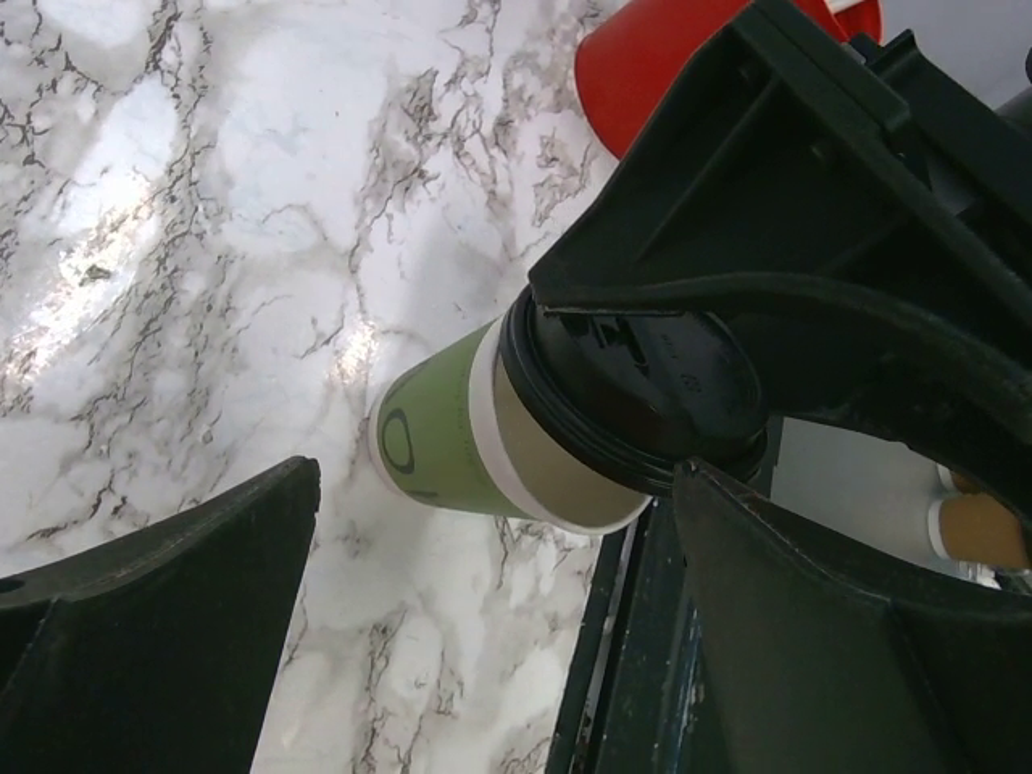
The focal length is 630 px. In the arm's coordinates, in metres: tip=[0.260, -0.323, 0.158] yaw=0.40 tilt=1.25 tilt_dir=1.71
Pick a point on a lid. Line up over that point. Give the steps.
Lid: at (639, 395)
Where the gripper would land: (289, 518)
Error right in the picture ~ 0.038 m
Error up in the picture ~ 0.024 m
Picture right, in the arm's axes = (cos(yaw), sin(yaw)) = (cos(0.40), sin(0.40)) = (0.921, 0.389)
Picture up, in the arm's axes = (-sin(yaw), cos(yaw)) = (-0.389, 0.921)
Move = error right * picture right + error up * picture up = 0.038 * (0.921, 0.389) + 0.024 * (-0.389, 0.921) = (0.026, 0.037) m
New position = tip + move = (0.260, -0.323) + (0.026, 0.037) = (0.286, -0.286) m
Length of the move = sqrt(0.026**2 + 0.037**2) = 0.045 m
Lined up to begin with (within 0.02 m)? 0.045 >= 0.02, so no
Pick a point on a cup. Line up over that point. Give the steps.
Cup: at (460, 442)
Where the gripper would land: (289, 518)
Error right in the picture ~ 0.023 m
Error up in the picture ~ 0.019 m
Picture right, in the arm's axes = (cos(yaw), sin(yaw)) = (cos(0.40), sin(0.40)) = (0.921, 0.389)
Picture up, in the arm's axes = (-sin(yaw), cos(yaw)) = (-0.389, 0.921)
Move = error right * picture right + error up * picture up = 0.023 * (0.921, 0.389) + 0.019 * (-0.389, 0.921) = (0.014, 0.026) m
New position = tip + move = (0.260, -0.323) + (0.014, 0.026) = (0.274, -0.297) m
Length of the move = sqrt(0.014**2 + 0.026**2) = 0.030 m
Lined up to begin with (within 0.02 m)? 0.030 >= 0.02, so no
